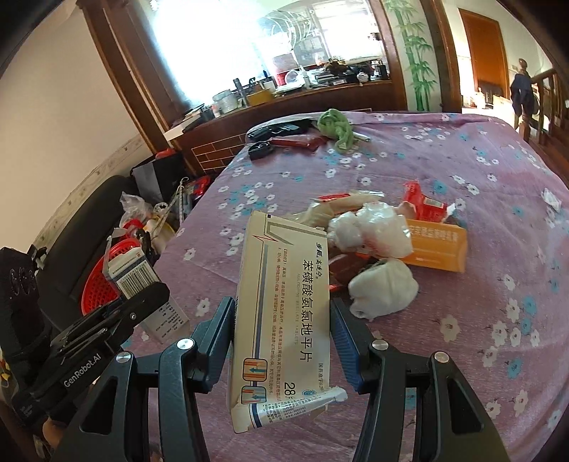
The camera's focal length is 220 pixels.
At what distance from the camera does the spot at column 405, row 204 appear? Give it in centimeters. 22.0 centimeters
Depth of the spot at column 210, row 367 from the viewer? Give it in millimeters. 71 millimeters
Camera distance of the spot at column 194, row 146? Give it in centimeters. 108.2 centimeters
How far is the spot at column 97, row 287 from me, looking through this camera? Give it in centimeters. 37.9 centimeters
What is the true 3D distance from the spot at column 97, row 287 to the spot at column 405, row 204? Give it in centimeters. 62.0 centimeters
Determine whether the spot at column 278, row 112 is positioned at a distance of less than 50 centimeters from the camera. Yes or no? No
